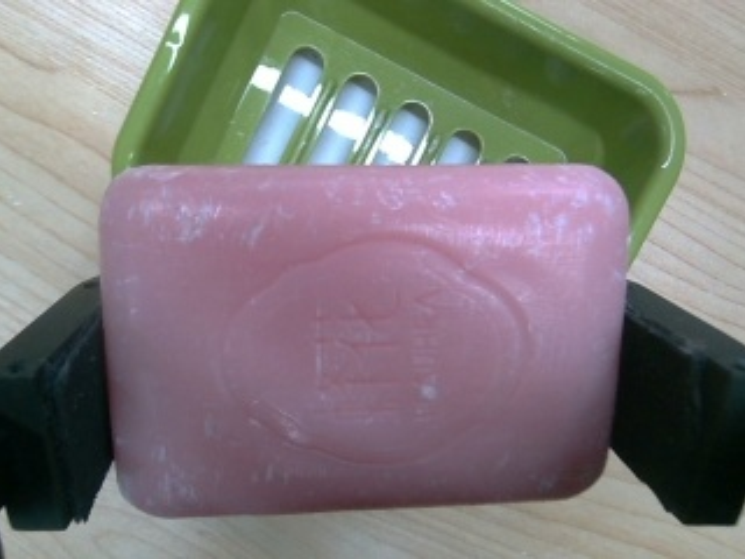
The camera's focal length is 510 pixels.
physical length of the pink soap bar: 7.1 centimetres
the pink soap bar est. width: 4.6 centimetres
front-most of the green soap dish, the pink soap bar: the pink soap bar
